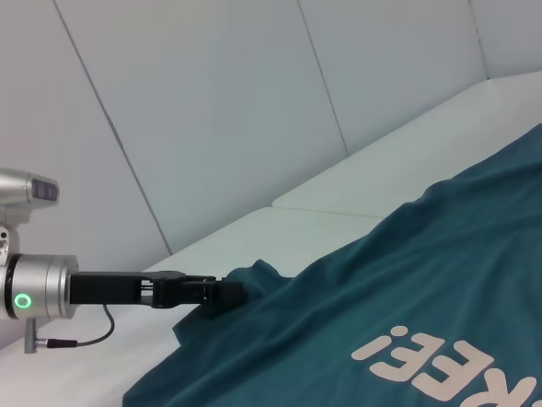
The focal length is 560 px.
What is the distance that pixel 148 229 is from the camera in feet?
2.93

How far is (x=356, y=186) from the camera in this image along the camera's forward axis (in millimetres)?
841

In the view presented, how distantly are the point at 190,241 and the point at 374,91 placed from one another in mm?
454

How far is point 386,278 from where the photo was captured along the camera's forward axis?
520mm

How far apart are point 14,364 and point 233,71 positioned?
21.36 inches

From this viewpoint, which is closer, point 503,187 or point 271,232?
point 503,187

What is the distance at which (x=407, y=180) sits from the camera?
0.78 m

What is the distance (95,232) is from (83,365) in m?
0.29

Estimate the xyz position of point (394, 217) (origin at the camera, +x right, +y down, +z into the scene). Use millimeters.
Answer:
(135, 16, 609)

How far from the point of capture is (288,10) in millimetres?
966

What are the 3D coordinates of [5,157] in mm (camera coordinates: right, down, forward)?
(-366, -63, 785)

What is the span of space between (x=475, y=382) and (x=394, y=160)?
1.877 ft

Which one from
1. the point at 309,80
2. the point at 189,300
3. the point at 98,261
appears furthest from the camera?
the point at 309,80

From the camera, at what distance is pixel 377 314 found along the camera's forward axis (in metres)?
0.46

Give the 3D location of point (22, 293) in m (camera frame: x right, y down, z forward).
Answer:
(-0.207, 0.075, 0.471)

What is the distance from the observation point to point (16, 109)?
785 millimetres

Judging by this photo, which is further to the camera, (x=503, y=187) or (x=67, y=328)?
(x=67, y=328)

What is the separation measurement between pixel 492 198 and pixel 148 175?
0.52 metres

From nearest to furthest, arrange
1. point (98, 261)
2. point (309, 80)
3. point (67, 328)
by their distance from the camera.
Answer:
point (67, 328), point (98, 261), point (309, 80)

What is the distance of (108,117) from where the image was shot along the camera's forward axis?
848 millimetres

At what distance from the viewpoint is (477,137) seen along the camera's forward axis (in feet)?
2.75

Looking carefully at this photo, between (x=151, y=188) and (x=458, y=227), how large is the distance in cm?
50.0

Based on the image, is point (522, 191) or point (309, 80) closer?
point (522, 191)
